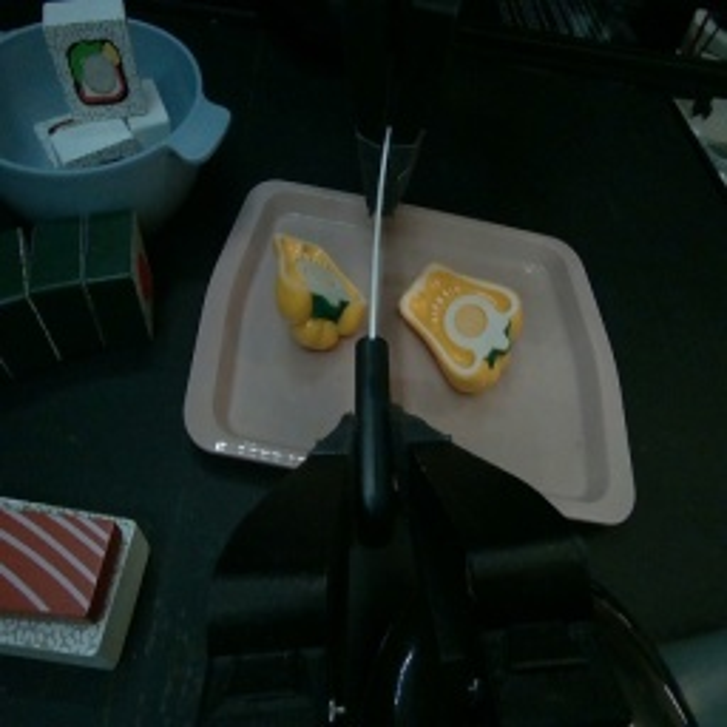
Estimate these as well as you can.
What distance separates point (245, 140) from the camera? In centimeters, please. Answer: 32.5cm
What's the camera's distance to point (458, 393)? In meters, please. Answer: 0.246m
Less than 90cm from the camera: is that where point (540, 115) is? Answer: yep
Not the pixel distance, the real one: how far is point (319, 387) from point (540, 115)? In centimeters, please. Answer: 30.1cm
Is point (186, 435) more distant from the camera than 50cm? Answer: nope
